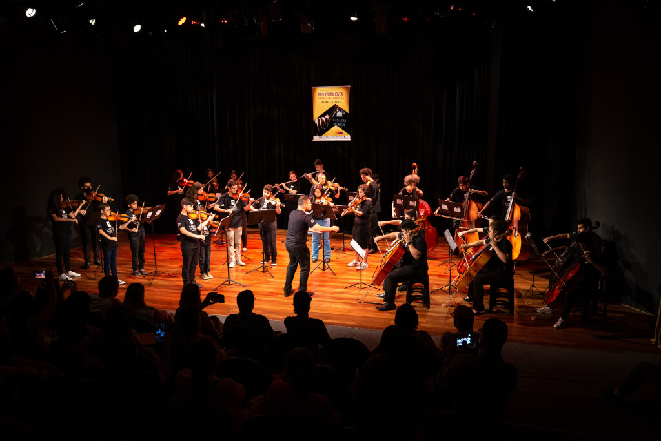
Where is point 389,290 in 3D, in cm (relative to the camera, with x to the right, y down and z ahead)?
(85, 101, 689)

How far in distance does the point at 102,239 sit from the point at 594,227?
7.67 metres

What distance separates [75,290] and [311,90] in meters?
9.09

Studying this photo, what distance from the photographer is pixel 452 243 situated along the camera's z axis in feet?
22.2

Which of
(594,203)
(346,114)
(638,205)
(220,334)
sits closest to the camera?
(220,334)

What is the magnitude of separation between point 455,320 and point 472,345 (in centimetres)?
26

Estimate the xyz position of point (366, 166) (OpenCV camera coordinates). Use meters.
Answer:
(0.95, -1.41, 12.68)

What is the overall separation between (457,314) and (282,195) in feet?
30.2

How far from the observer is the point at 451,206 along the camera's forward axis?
810 centimetres

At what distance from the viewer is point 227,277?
859cm

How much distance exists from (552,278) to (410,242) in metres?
2.22

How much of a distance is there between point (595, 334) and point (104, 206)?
758 centimetres

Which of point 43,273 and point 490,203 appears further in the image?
point 490,203

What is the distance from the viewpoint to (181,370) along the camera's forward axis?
3355 millimetres

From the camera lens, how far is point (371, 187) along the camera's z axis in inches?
389

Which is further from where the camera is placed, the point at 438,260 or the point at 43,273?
the point at 438,260

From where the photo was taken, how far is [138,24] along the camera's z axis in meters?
11.5

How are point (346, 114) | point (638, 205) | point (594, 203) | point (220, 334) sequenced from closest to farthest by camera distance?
1. point (220, 334)
2. point (638, 205)
3. point (594, 203)
4. point (346, 114)

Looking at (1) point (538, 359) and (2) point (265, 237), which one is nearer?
(1) point (538, 359)

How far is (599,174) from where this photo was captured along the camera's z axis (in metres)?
8.17

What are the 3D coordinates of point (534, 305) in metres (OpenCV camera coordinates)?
(2.99, 1.25, 7.06)

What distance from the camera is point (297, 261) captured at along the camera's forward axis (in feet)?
23.8

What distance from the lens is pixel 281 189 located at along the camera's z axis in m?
12.5
